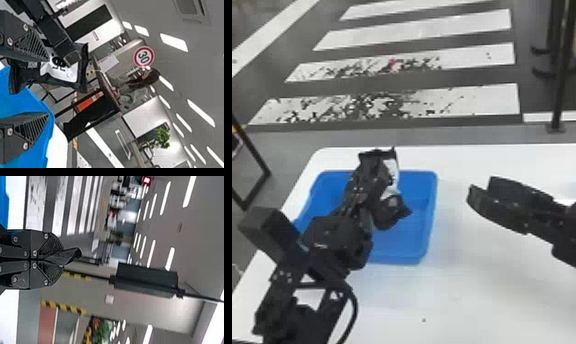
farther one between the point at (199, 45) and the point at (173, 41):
the point at (173, 41)
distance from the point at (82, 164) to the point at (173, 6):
3.29 m
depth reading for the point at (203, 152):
6.87 m
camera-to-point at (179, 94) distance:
6.15 m
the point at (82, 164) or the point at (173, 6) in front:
the point at (82, 164)
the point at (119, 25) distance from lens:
8.15 m
